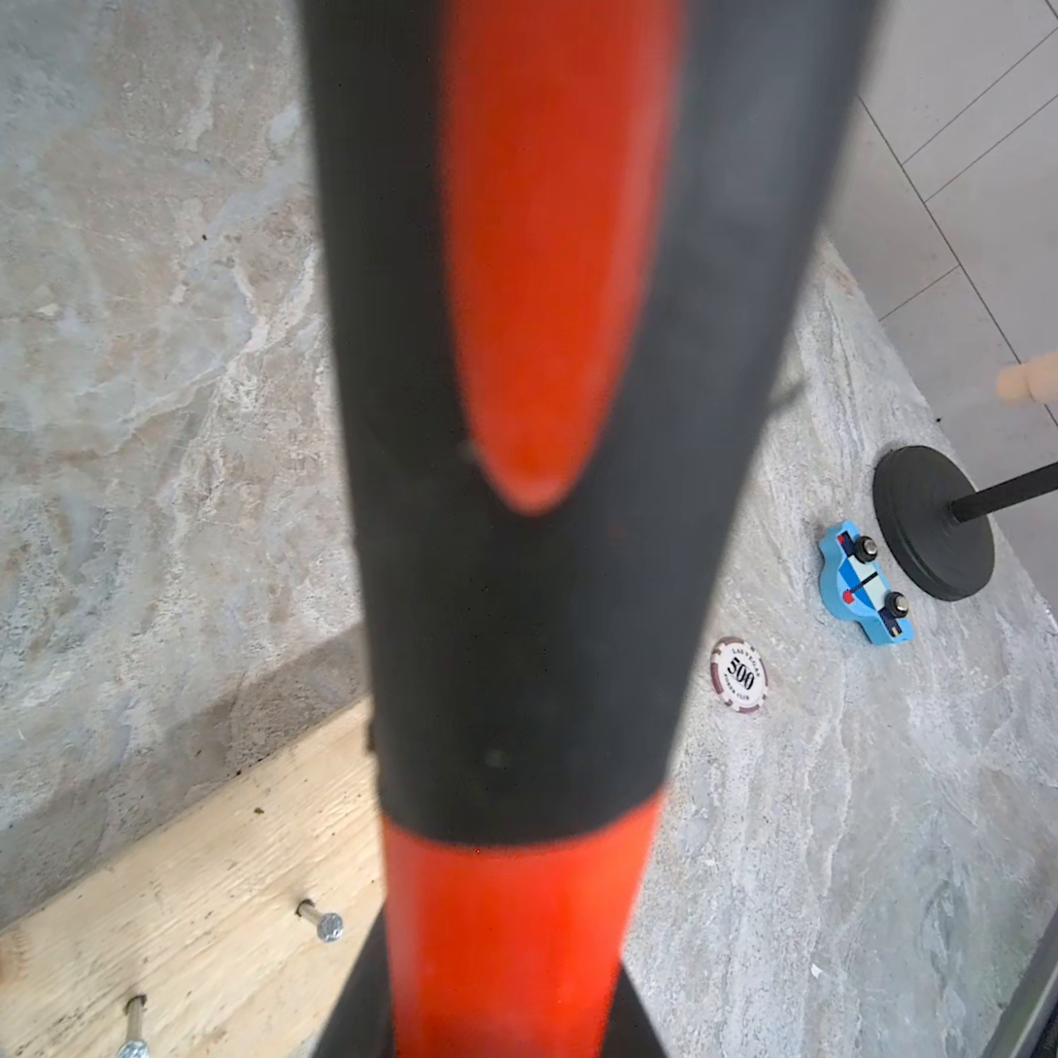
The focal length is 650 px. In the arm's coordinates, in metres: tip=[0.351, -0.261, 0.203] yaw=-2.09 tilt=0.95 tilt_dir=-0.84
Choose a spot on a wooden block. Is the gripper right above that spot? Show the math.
Wooden block: at (182, 926)
Going straight down, the gripper lands at: (308, 866)
Error right in the picture ≈ -0.036 m
Error up in the picture ≈ -0.015 m
Picture right, in the arm's axes = (cos(yaw), sin(yaw)) = (cos(-2.09), sin(-2.09)) = (-0.496, -0.868)
Picture up, in the arm's axes = (-sin(yaw), cos(yaw)) = (0.868, -0.496)
Move = error right × picture right + error up × picture up = -0.036 × (-0.496, -0.868) + (-0.015) × (0.868, -0.496) = (0.005, 0.039) m
Goal = tip + move = (0.351, -0.261) + (0.005, 0.039) = (0.356, -0.222) m
Distance to move = √(0.005² + 0.039²) = 0.039 m
Lined up (within 0.02 m)? 0.039 ≥ 0.02, so no
